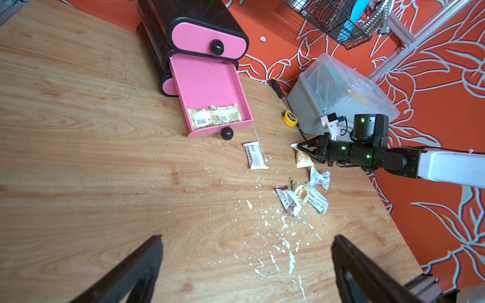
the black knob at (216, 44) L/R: left
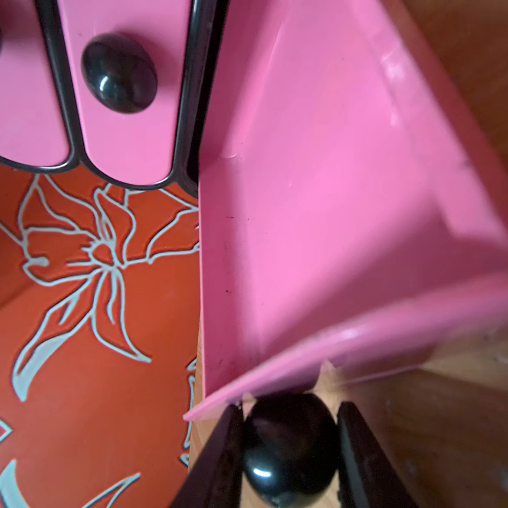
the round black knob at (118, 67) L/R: left
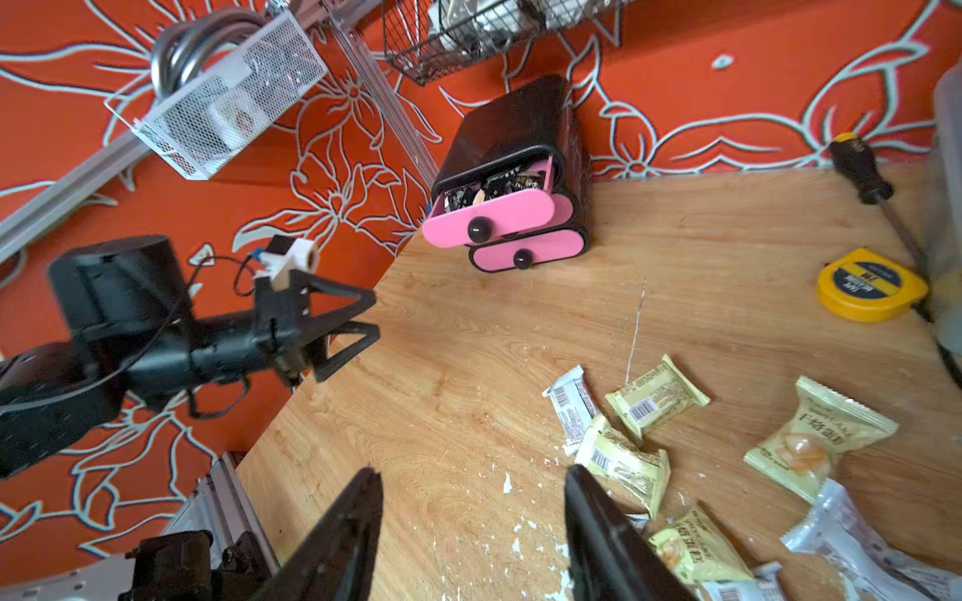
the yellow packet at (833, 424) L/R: right
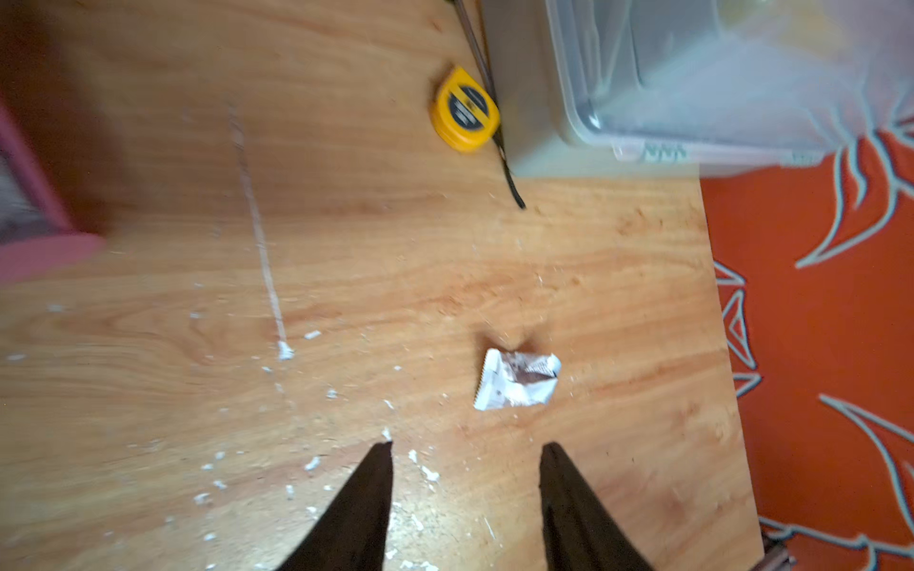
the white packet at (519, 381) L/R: right
